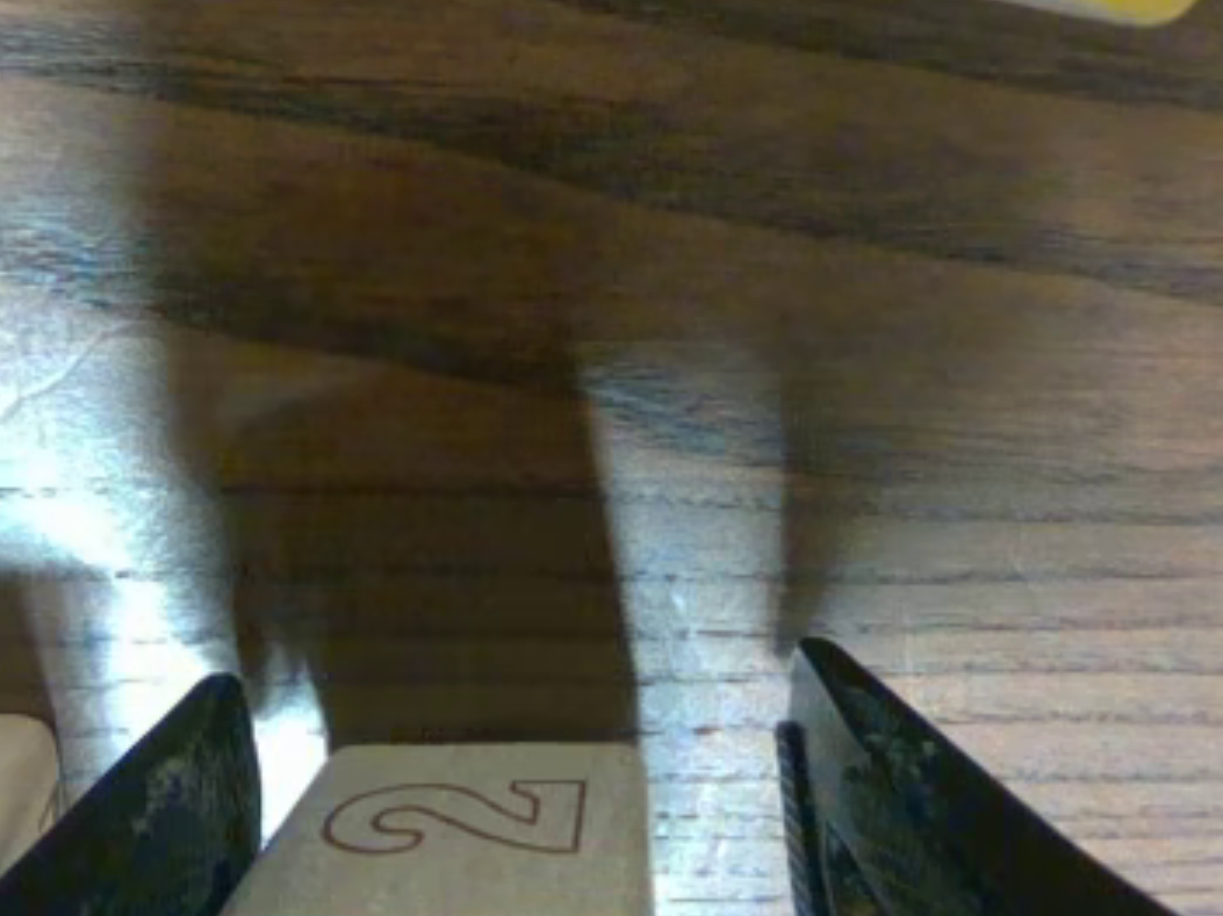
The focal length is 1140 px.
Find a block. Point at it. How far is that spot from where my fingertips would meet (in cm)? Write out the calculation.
Where the fingertips would meet: pixel (487, 762), depth ≈ 9.5 cm
Block: pixel (451, 862), depth ≈ 8.1 cm
Forward = object depth - fingertip depth = 8.1 - 9.5 = -1.4 cm
Right of the fingertips ≈ -0.3 cm
Down from the fingertips ≈ 0.2 cm
Total distance = sqrt(forward^2 + right^2 + down^2) = sqrt((-1.4)^2 + (-0.3)^2 + 0.2^2) = 1.4 cm
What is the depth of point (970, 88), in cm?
8.5
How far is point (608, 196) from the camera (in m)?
0.086
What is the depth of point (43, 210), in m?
0.085
